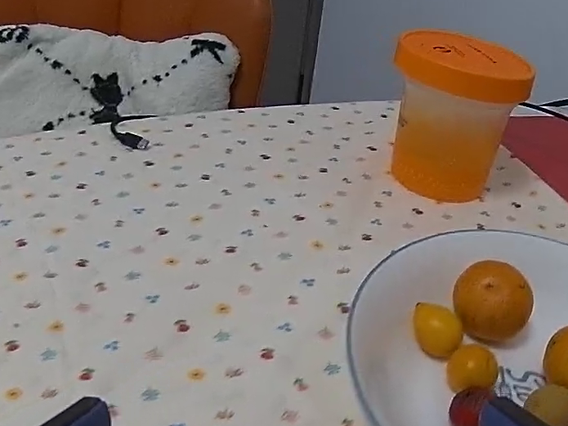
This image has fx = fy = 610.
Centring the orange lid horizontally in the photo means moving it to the left.
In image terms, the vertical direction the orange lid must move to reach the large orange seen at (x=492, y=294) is down.
